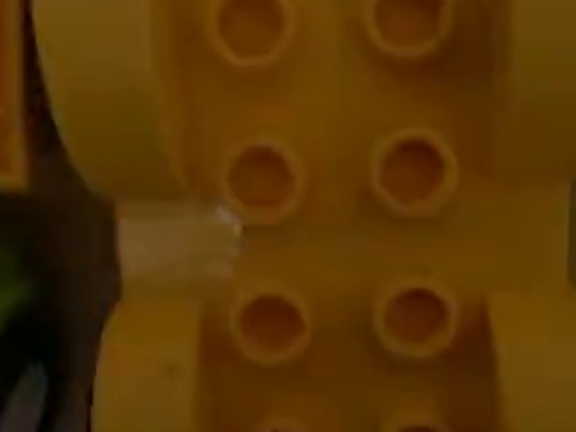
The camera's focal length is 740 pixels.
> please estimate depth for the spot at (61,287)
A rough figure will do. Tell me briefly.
The range from the camera to the spot at (61,287) is 10 centimetres.
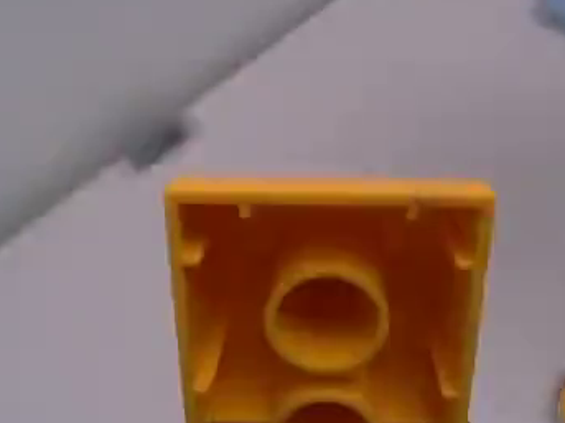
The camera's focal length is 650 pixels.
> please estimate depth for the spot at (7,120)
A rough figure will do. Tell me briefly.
The range from the camera to the spot at (7,120) is 48 centimetres.
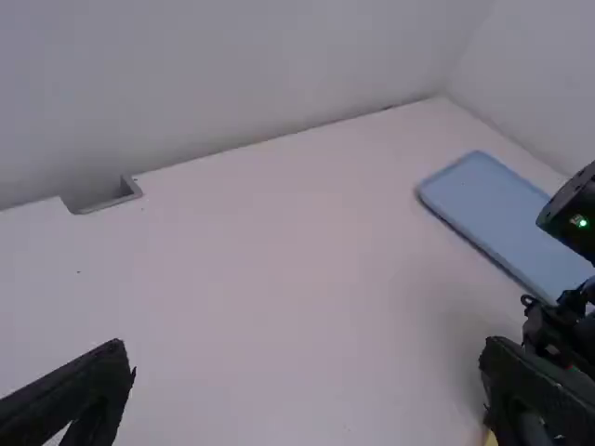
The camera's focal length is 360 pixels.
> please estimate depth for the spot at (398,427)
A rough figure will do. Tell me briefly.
The range from the camera to the spot at (398,427) is 28 centimetres.
